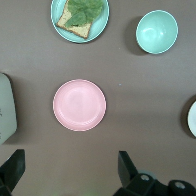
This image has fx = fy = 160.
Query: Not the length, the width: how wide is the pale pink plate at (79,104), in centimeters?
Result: About 20.2 cm across.
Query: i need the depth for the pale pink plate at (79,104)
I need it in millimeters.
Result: The camera is 618 mm from the pale pink plate at (79,104).
